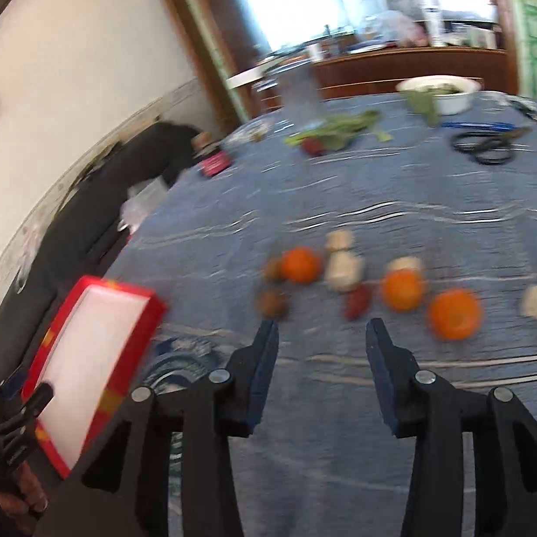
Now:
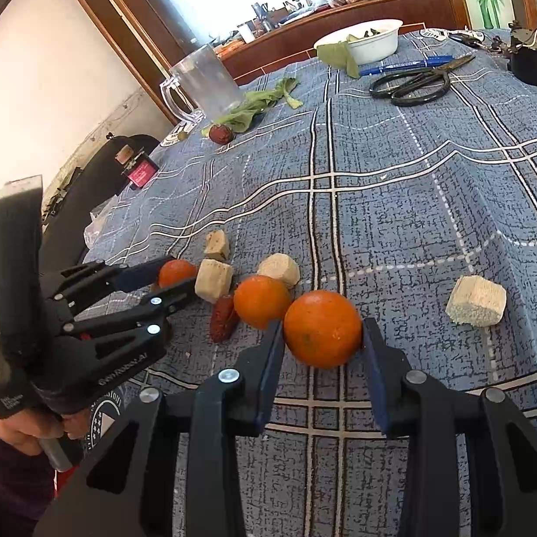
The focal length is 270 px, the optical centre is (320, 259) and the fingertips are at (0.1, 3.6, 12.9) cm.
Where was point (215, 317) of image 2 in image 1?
[350, 300]
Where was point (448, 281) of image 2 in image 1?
[520, 291]
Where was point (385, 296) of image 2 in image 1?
[481, 296]
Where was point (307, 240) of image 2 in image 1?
[424, 252]
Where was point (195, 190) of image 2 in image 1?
[293, 190]
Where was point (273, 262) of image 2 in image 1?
[408, 263]
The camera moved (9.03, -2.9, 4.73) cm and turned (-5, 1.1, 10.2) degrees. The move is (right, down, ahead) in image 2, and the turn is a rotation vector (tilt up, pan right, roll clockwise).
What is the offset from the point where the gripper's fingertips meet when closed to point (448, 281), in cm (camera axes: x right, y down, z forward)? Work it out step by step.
Match in image 1: (520, 291)
Lens distortion: too large to triangulate
Depth ~ 12.5 cm
Right of the camera ~ 6.5 cm
Down from the camera ~ 1.1 cm
From the fingertips = (right, down, depth) - fingertips = (6.5, 1.1, 12.5) - (0.1, 3.6, 12.9) = (6.4, -2.5, -0.4) cm
Between the fingers? no
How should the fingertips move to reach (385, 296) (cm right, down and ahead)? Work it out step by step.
Match in image 1: (481, 296)
Lens distortion: too large to triangulate
Depth ~ 13.4 cm
Right of the camera = (x - centre x) * depth / focal length = (385 - 320) * 13.4 / 270 = 3.2 cm
Down from the camera = (y - centre y) * depth / focal length = (296 - 259) * 13.4 / 270 = 1.8 cm
From the fingertips = (right, down, depth) - fingertips = (3.2, 1.8, 13.4) - (0.1, 3.6, 12.9) = (3.1, -1.8, 0.5) cm
Between the fingers? maybe
